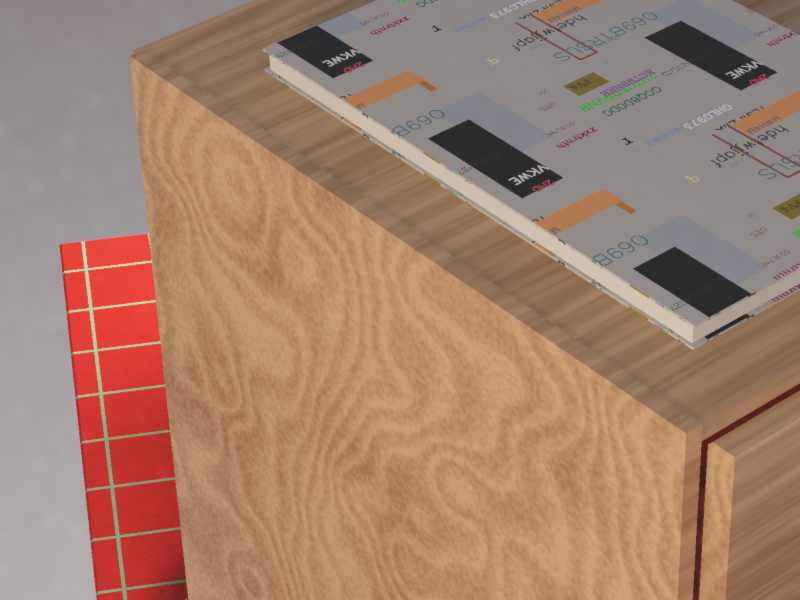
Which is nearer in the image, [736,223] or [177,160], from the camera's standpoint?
[736,223]

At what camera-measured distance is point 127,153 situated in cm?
380.5

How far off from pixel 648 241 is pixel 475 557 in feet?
0.491

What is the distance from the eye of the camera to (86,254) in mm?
2039

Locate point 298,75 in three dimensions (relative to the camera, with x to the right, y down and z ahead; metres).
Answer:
(-0.040, -0.088, 0.966)

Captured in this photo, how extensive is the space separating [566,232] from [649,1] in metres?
0.167

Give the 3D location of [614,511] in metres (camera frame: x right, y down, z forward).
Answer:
(0.073, 0.072, 0.845)

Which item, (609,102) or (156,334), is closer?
(609,102)

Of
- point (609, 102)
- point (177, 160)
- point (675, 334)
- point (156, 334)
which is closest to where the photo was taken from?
point (675, 334)

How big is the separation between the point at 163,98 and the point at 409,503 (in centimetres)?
18.9

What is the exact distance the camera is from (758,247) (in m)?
0.857

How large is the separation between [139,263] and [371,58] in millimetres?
1080

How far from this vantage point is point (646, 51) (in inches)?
38.03

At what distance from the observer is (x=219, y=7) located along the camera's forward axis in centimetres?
416.2

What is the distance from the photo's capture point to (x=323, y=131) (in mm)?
945

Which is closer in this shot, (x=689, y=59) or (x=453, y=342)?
(x=453, y=342)

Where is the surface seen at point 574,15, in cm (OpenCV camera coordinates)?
(7.0, -11.4, 99.0)

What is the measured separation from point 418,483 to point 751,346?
0.170 m

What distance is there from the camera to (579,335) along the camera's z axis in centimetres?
83.7

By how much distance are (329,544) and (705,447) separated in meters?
0.162

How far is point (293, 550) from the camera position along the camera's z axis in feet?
3.470

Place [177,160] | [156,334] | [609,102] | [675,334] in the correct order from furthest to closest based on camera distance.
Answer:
[156,334] → [177,160] → [609,102] → [675,334]

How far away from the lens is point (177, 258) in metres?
1.033
